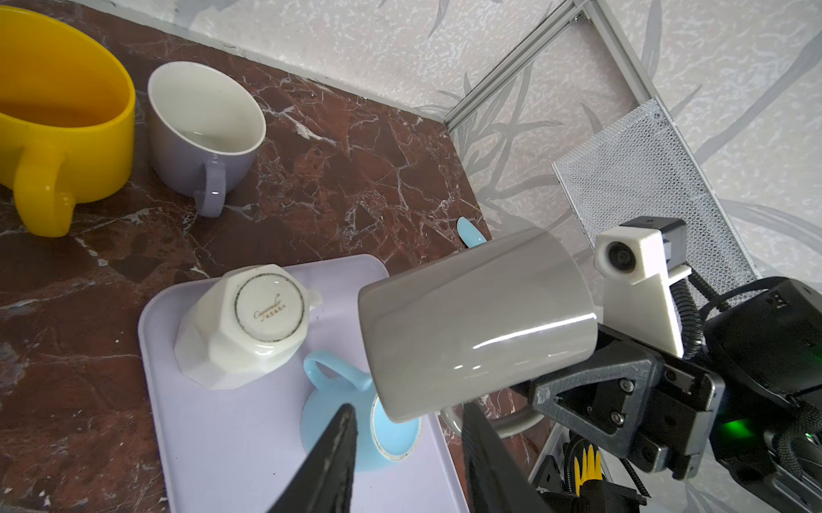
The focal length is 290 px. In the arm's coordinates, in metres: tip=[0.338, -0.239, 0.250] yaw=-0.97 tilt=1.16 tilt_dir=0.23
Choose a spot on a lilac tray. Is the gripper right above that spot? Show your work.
Lilac tray: at (232, 455)
Where the gripper would land: (227, 440)
Offset right in the image ≈ 0.008 m
Offset up in the image ≈ -0.010 m
Image right, in the arm's axes = (cos(yaw), sin(yaw)) = (cos(-0.97), sin(-0.97)) = (0.565, -0.825)
Image up, in the arm's axes = (-sin(yaw), cos(yaw)) = (0.825, 0.565)
Move = offset right · image right + offset up · image up = 0.008 · (0.565, -0.825) + (-0.010) · (0.825, 0.565) = (-0.004, -0.012) m
Target = tip + move = (0.338, -0.239) + (-0.004, -0.012) = (0.334, -0.251) m
Length of the move = √((-0.004)² + (-0.012)²) = 0.013 m
Lined up (within 0.02 m)? 0.013 < 0.02, so yes
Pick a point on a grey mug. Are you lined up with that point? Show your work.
Grey mug: at (206, 120)
Where the gripper would land: (227, 440)
Offset right in the image ≈ -0.107 m
Offset up in the image ≈ 0.255 m
Image right, in the arm's axes = (cos(yaw), sin(yaw)) = (cos(-0.97), sin(-0.97)) = (0.565, -0.825)
Image up, in the arm's axes = (-sin(yaw), cos(yaw)) = (0.825, 0.565)
Move = offset right · image right + offset up · image up = -0.107 · (0.565, -0.825) + 0.255 · (0.825, 0.565) = (0.150, 0.232) m
Target = tip + move = (0.338, -0.239) + (0.150, 0.232) = (0.488, -0.007) m
Length of the move = √(0.150² + 0.232²) = 0.276 m
Lined up (within 0.02 m)? 0.276 ≥ 0.02, so no
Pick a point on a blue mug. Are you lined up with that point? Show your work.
Blue mug: at (386, 440)
Where the gripper would land: (227, 440)
Offset right in the image ≈ 0.094 m
Offset up in the image ≈ -0.001 m
Image right, in the arm's axes = (cos(yaw), sin(yaw)) = (cos(-0.97), sin(-0.97)) = (0.565, -0.825)
Image up, in the arm's axes = (-sin(yaw), cos(yaw)) = (0.825, 0.565)
Move = offset right · image right + offset up · image up = 0.094 · (0.565, -0.825) + (-0.001) · (0.825, 0.565) = (0.052, -0.078) m
Target = tip + move = (0.338, -0.239) + (0.052, -0.078) = (0.390, -0.317) m
Length of the move = √(0.052² + (-0.078)²) = 0.094 m
Lined up (within 0.02 m)? 0.094 ≥ 0.02, so no
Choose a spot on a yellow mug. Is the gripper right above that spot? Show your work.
Yellow mug: at (67, 88)
Where the gripper would land: (227, 440)
Offset right in the image ≈ -0.182 m
Offset up in the image ≈ 0.205 m
Image right, in the arm's axes = (cos(yaw), sin(yaw)) = (cos(-0.97), sin(-0.97)) = (0.565, -0.825)
Image up, in the arm's axes = (-sin(yaw), cos(yaw)) = (0.825, 0.565)
Move = offset right · image right + offset up · image up = -0.182 · (0.565, -0.825) + 0.205 · (0.825, 0.565) = (0.066, 0.266) m
Target = tip + move = (0.338, -0.239) + (0.066, 0.266) = (0.404, 0.027) m
Length of the move = √(0.066² + 0.266²) = 0.274 m
Lined up (within 0.02 m)? 0.274 ≥ 0.02, so no
